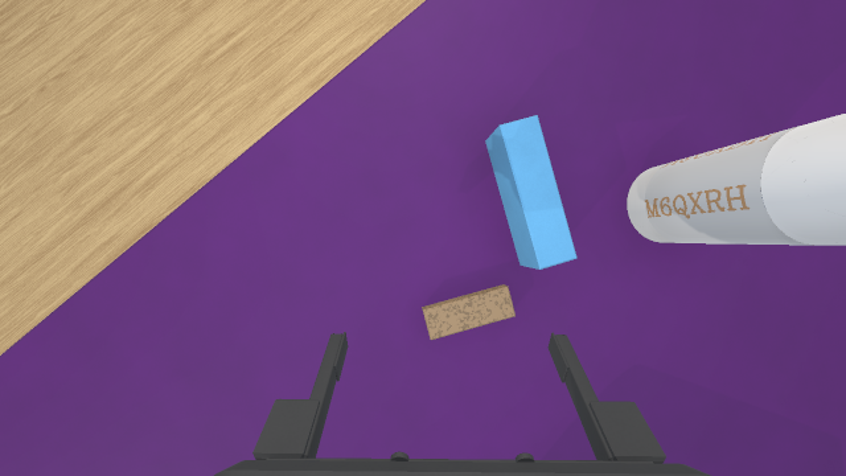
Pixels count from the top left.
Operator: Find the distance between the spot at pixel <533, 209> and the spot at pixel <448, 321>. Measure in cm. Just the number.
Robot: 8
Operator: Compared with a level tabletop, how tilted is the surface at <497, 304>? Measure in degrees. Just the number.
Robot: 0
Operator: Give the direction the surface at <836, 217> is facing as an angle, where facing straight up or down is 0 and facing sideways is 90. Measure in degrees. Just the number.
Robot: 67
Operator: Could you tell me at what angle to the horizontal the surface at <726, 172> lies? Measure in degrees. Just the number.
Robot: 90
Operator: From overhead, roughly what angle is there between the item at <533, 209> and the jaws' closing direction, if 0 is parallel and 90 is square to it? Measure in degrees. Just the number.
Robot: 74
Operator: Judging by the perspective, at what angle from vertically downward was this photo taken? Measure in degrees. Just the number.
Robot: 4
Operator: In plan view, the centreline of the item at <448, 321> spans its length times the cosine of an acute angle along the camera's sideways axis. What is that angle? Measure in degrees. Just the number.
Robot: 15
